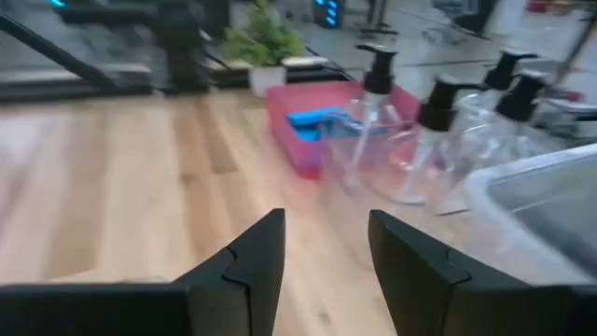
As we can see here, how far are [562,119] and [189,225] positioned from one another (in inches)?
138.77

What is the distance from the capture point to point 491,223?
0.186 meters

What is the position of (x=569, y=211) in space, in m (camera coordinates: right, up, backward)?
(0.273, -0.042, -0.301)

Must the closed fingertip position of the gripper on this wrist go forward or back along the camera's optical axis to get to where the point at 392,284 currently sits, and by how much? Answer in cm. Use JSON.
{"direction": "back", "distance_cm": 2.3}

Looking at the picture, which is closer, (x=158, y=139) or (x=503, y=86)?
(x=503, y=86)

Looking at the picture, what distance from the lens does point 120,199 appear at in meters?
0.370

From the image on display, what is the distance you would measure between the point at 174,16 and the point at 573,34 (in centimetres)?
569.0

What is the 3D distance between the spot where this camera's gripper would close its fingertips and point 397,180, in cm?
17.9

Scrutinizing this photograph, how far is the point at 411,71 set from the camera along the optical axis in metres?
3.618

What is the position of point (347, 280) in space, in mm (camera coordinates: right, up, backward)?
(52, -115, -315)

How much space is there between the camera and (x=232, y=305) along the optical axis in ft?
0.164

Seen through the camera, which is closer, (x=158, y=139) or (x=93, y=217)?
(x=93, y=217)

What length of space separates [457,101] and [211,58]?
1.785 feet

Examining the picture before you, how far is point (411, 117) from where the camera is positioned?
55.5 centimetres

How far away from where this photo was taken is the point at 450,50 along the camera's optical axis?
4.460m

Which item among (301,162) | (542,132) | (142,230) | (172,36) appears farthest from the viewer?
(542,132)

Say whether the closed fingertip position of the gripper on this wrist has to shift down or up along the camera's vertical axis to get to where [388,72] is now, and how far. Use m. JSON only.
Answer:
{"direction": "up", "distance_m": 0.113}

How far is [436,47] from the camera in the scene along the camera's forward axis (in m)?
4.556

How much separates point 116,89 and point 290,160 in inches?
15.10

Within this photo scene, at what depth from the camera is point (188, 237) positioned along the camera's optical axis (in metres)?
0.337

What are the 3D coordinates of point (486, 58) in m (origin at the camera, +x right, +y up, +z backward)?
(2.679, 1.582, -4.263)

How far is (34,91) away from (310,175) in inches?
20.54

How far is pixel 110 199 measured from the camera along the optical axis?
0.368 meters

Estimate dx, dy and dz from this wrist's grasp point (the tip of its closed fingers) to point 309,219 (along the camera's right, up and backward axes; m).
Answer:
(0.004, -0.044, -0.268)

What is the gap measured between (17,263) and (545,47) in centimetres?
611.2

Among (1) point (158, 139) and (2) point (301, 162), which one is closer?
(2) point (301, 162)

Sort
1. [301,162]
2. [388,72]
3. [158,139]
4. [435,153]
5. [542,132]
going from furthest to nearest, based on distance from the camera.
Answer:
1. [542,132]
2. [158,139]
3. [301,162]
4. [388,72]
5. [435,153]
